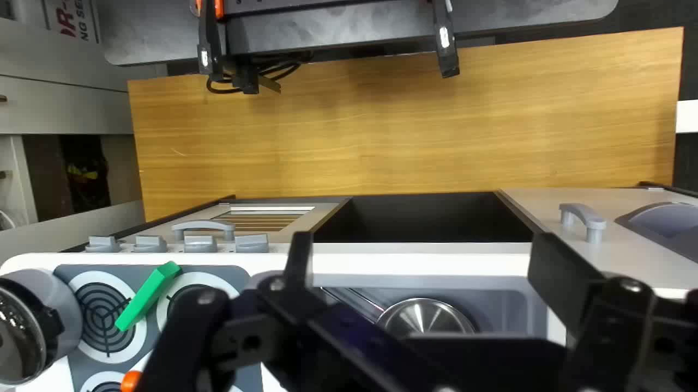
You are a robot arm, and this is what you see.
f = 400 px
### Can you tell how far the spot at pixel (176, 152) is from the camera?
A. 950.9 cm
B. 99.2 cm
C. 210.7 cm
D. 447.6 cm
B.

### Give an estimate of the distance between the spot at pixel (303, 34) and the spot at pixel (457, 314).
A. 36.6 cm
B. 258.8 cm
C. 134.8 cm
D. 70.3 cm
A.

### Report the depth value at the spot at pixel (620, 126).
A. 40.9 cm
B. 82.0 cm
B.

